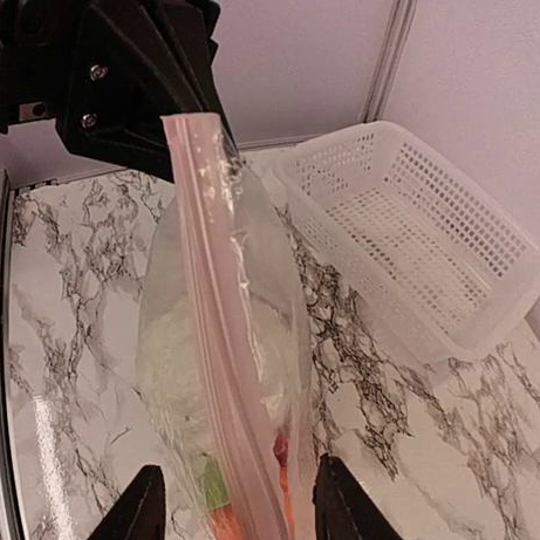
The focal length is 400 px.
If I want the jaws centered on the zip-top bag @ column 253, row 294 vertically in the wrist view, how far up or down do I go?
Up by 36 millimetres.
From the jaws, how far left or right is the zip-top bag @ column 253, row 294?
Right by 5 millimetres.
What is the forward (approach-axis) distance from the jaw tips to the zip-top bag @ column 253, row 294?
34 millimetres.
